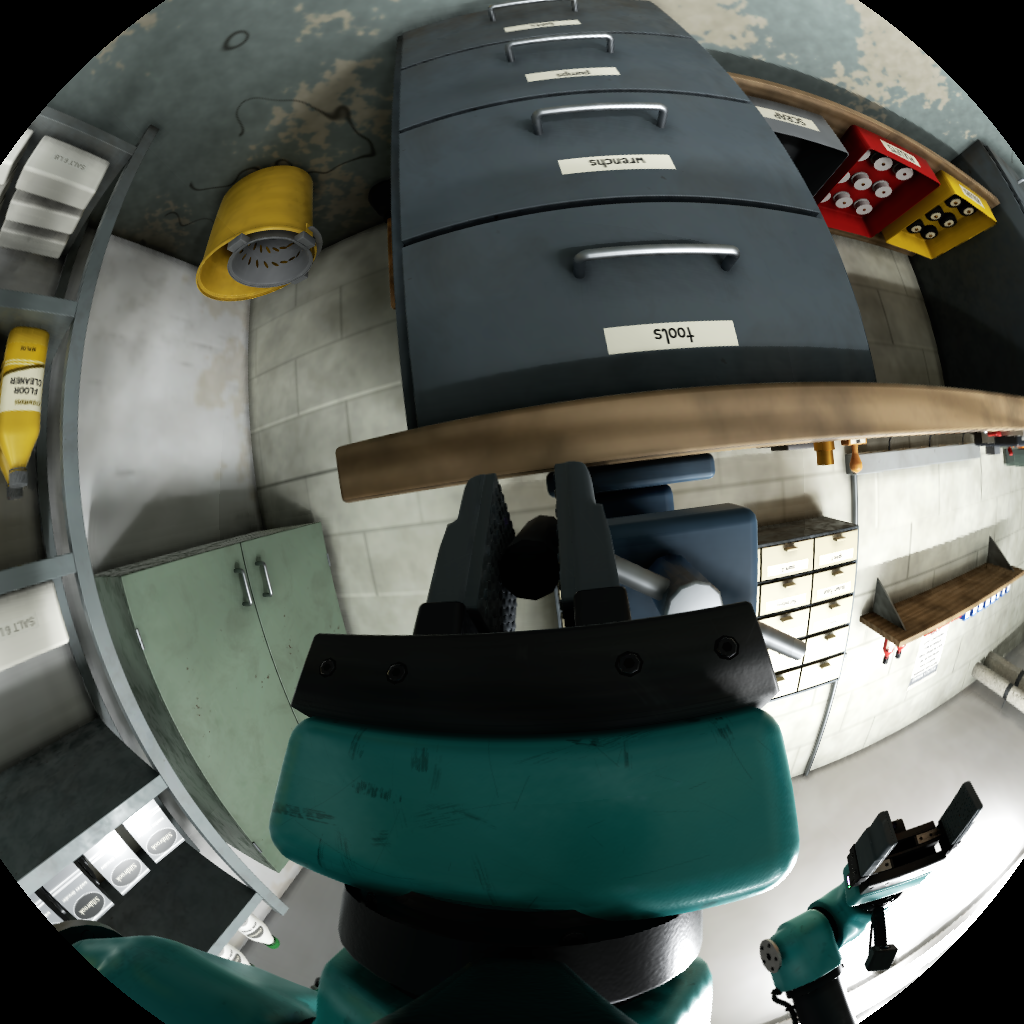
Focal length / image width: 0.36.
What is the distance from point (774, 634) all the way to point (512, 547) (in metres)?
0.13

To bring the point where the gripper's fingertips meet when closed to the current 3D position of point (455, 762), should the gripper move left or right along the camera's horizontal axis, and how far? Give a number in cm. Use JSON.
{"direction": "left", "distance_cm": 1.7}

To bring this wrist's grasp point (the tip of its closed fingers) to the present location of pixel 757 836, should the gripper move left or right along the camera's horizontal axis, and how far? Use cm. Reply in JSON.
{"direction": "right", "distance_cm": 2.6}

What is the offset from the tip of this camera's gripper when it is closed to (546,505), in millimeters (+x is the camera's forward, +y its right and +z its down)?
(813, 80, -16)

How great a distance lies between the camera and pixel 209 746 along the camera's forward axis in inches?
18.96

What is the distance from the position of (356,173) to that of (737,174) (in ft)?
3.17

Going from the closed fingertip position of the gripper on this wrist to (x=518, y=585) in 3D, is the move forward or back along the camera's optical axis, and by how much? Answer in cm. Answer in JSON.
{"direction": "back", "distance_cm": 2.9}

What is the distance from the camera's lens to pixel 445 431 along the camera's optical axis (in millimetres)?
246

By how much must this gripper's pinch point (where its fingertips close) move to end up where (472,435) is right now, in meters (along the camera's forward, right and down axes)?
(0.112, -0.034, -0.050)

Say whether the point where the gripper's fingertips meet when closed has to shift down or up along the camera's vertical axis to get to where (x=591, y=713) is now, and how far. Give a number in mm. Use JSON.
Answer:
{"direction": "down", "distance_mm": 33}

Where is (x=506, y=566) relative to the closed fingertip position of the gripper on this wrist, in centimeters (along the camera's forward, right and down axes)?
(-2.9, -1.0, 1.6)

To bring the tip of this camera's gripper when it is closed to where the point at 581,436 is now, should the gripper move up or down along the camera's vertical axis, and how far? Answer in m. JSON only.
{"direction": "up", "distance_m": 0.048}

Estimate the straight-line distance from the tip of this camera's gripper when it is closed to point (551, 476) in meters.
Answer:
0.14

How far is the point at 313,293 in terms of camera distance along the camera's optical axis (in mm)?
981

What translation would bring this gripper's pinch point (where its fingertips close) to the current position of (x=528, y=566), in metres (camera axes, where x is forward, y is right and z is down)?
(-0.030, -0.004, 0.015)

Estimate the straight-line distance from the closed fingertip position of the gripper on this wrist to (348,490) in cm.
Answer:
18.9

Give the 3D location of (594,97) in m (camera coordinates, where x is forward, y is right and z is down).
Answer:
(0.232, 0.097, -0.488)

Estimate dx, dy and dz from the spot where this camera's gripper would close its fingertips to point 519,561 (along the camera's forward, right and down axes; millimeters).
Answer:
(-30, -6, 14)

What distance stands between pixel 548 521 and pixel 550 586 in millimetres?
39

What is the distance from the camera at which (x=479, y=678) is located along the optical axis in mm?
62
